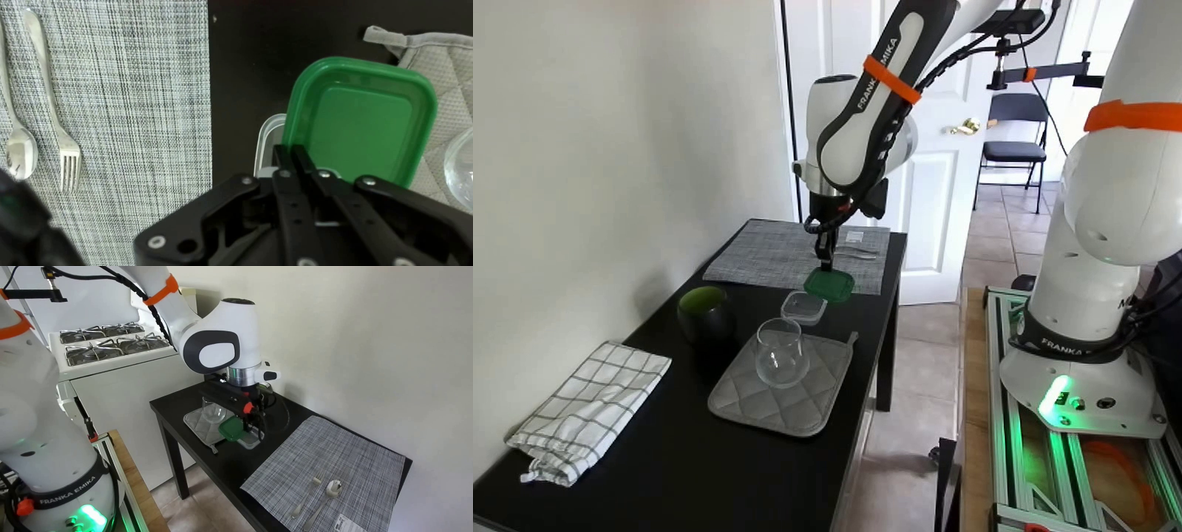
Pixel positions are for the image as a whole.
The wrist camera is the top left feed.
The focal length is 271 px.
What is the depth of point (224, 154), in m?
0.29
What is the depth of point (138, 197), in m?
0.32
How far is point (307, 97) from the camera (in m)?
0.16
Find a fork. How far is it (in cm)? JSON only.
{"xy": [52, 95], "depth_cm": 26.0}
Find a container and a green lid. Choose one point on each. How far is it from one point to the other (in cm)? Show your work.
Container: at (263, 144), depth ≈ 26.1 cm
Green lid: at (364, 125), depth ≈ 16.6 cm
Difference in the image plane ≈ 5.6 cm
Depth difference = 26.1 - 16.6 = 9.5 cm
Straight-line distance = sqrt(difference in the image plane^2 + depth difference^2) = sqrt(5.6^2 + 9.5^2) = 11.0 cm
